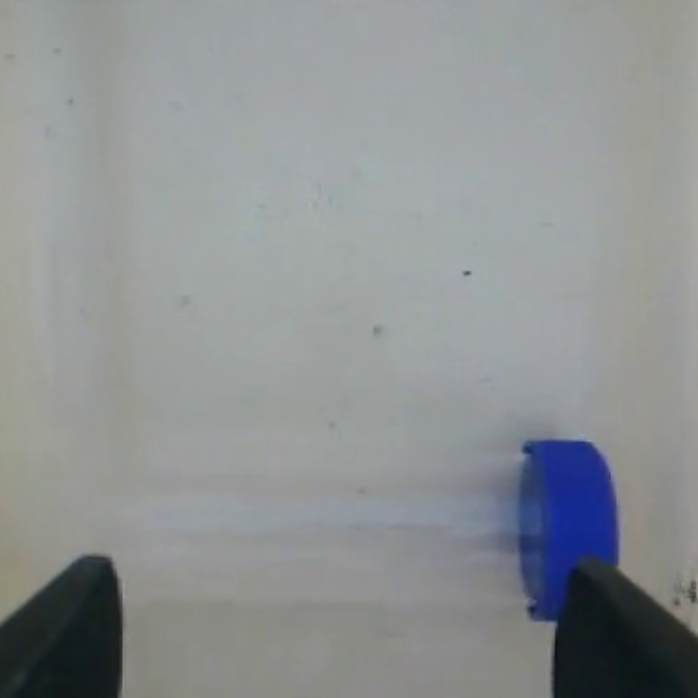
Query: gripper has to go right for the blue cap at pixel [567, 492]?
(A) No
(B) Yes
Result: B
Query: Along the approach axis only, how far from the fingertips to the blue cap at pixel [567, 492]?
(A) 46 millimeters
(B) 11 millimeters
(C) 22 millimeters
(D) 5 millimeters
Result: A
